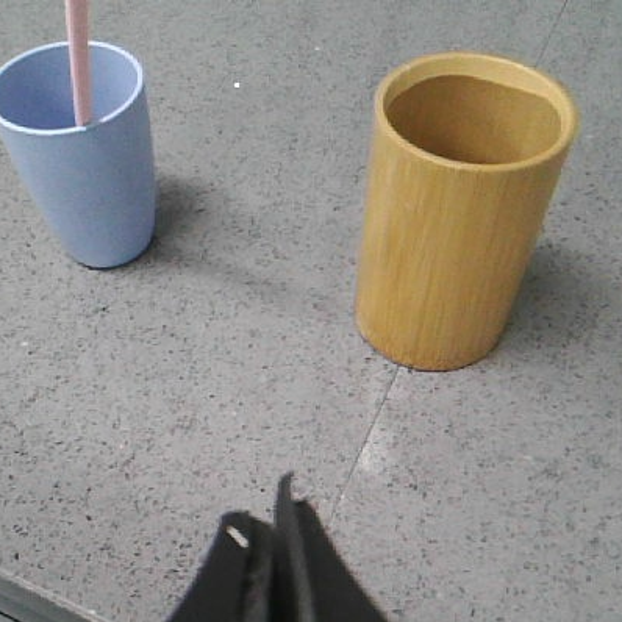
Q: To swap the blue cup and the bamboo cylinder at 474,132, which way should someone at the camera slide the blue cup, left or right?
A: right
Q: Which side of the blue cup, left or right from the camera's view, can a gripper come in from sideways with no risk of bumping the bamboo cylinder at 474,132?
A: left
